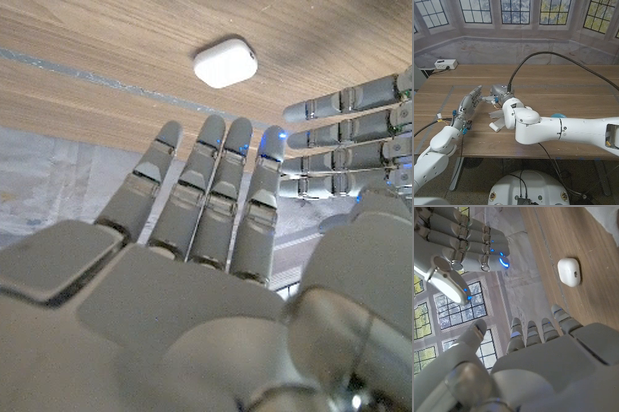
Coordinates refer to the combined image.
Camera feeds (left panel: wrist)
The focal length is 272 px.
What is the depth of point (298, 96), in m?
0.339
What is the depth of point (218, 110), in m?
0.389
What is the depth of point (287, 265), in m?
0.734
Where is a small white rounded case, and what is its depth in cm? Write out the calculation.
Location: (226, 62)
Edges: (194, 74), (255, 50)
Span in the image = sqrt((255 - 194)**2 + (74 - 50)**2) = 66 px
Physical span ~ 6.1 cm
Distance = focal length * physical span / span in the image = 272 * 6.1 / 66 = 25.1 cm
